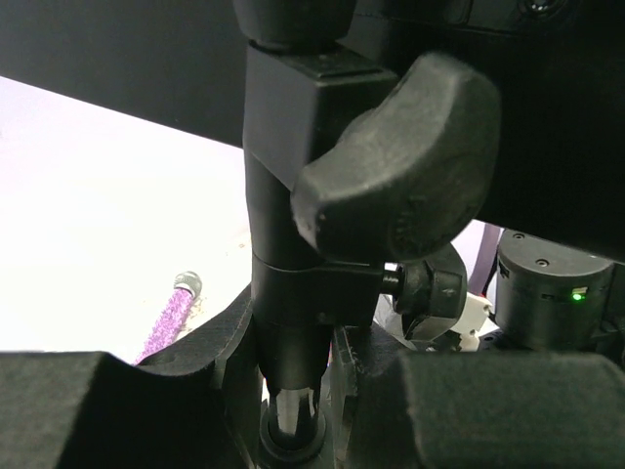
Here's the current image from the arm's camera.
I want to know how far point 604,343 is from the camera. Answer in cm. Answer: 23.0 centimeters.
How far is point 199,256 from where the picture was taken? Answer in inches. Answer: 30.8 inches.
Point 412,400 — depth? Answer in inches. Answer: 1.3 inches.
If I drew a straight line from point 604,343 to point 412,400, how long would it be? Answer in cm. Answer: 26.4 centimeters.
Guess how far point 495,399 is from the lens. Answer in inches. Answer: 1.2 inches.
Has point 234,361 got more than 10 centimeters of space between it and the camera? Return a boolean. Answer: False
